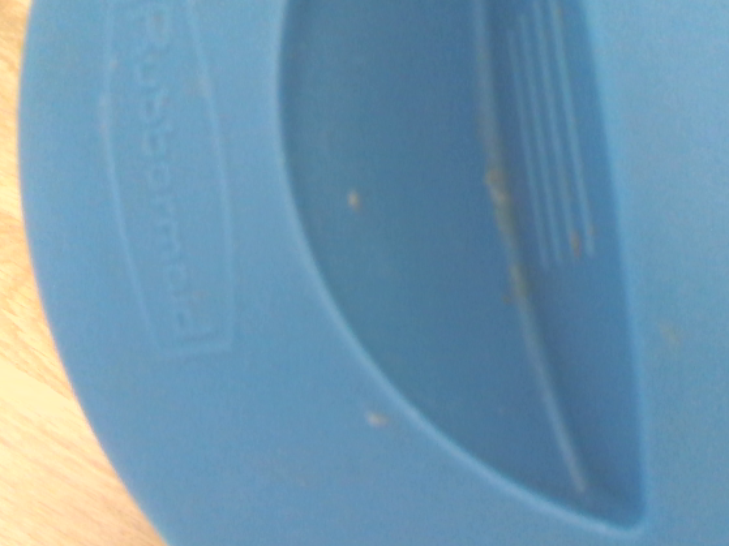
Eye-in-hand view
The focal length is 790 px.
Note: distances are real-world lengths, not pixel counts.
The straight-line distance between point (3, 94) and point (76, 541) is 0.183 metres.
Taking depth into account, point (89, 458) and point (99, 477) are 0.009 metres apart.
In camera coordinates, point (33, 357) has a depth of 0.316 metres.
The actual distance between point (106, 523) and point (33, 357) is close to 0.071 metres.
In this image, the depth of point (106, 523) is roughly 0.307 metres.
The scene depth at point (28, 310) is 0.319 metres.
